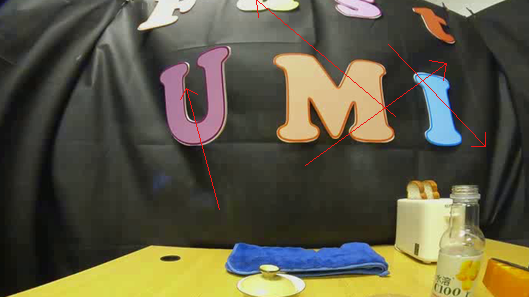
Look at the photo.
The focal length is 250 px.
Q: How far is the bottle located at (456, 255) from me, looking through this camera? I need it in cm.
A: 18.7
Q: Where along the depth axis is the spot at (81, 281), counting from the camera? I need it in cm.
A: 30.7
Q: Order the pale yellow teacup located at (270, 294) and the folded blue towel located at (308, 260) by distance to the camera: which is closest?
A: pale yellow teacup
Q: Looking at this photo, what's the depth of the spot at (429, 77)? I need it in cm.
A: 68.7
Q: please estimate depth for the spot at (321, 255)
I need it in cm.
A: 48.9
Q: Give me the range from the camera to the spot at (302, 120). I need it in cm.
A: 67.3
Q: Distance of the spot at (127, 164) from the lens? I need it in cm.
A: 70.1
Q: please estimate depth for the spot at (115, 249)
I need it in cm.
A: 62.6
